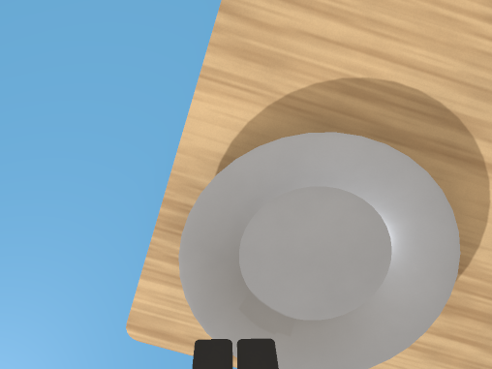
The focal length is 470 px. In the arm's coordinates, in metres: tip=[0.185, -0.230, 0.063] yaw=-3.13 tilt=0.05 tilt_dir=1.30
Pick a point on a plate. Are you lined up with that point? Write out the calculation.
Plate: at (321, 253)
Where the gripper would land: (234, 160)
Error right in the picture ≈ 0.052 m
Error up in the picture ≈ -0.065 m
Picture right, in the arm's axes = (cos(yaw), sin(yaw)) = (cos(-3.13), sin(-3.13)) = (-1.000, -0.012)
Picture up, in the arm's axes = (-sin(yaw), cos(yaw)) = (0.012, -1.000)
Move = error right × picture right + error up × picture up = 0.052 × (-1.000, -0.012) + (-0.065) × (0.012, -1.000) = (-0.053, 0.064) m
New position = tip + move = (0.185, -0.230) + (-0.053, 0.064) = (0.132, -0.166) m
Length of the move = √((-0.053)² + 0.064²) = 0.083 m
Lined up (within 0.02 m)? 0.083 ≥ 0.02, so no
